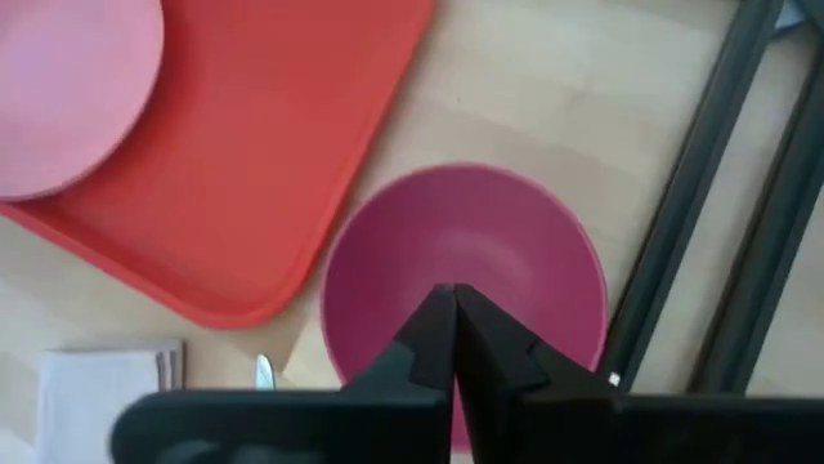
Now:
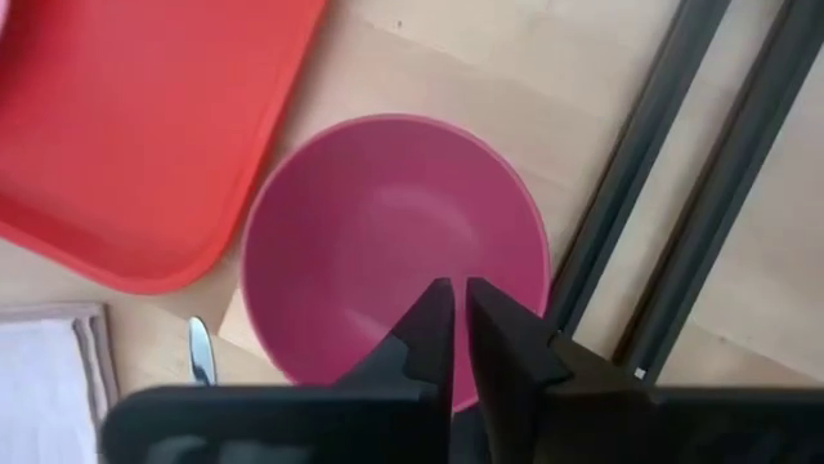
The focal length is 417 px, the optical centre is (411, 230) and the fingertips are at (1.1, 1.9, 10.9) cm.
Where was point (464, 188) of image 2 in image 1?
[522, 232]
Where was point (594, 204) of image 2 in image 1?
[644, 253]
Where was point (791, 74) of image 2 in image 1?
out of view
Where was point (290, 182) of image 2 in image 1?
[367, 221]
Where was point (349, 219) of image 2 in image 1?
[414, 262]
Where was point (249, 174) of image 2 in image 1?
[325, 221]
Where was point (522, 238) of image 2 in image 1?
[579, 282]
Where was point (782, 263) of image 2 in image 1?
out of view
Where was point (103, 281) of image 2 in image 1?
[188, 317]
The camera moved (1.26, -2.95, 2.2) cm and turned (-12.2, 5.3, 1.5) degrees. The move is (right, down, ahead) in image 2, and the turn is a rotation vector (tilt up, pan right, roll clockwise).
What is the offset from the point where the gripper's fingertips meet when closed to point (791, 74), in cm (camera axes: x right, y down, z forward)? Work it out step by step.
In image 1: out of view, so can't triangulate
Estimated depth ≈ 22.8 cm
Right of the camera ≈ 21.1 cm
Down from the camera ≈ -8.6 cm
Offset = (right, down, depth) - fingertips = (21.1, -8.6, 22.8) - (1.1, 1.9, 10.9) = (20.0, -10.5, 11.9) cm
Would closing now pinch that exact spot? no
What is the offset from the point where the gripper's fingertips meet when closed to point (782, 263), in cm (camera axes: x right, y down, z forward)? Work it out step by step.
In image 1: out of view, so can't triangulate
Estimated depth ≈ 23.6 cm
Right of the camera ≈ 21.3 cm
Down from the camera ≈ 1.9 cm
Offset = (right, down, depth) - fingertips = (21.3, 1.9, 23.6) - (1.1, 1.9, 10.9) = (20.2, 0.0, 12.7) cm
Would closing now pinch that exact spot? no
